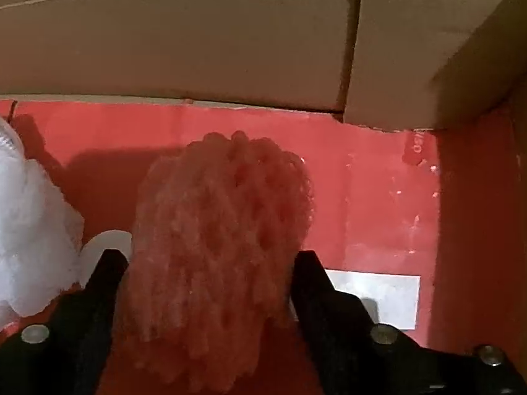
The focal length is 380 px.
1. Quick check: width of the red knitted pompom?
(A) 4.7 cm (B) 19.4 cm (C) 39.2 cm (D) 9.6 cm
A
